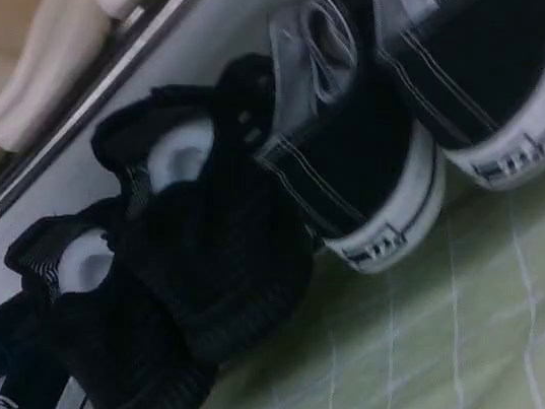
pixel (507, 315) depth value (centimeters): 43.1
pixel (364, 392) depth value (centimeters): 49.0
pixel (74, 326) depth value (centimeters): 56.5
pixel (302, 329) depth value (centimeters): 58.5
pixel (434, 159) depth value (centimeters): 46.9
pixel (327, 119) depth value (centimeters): 44.6
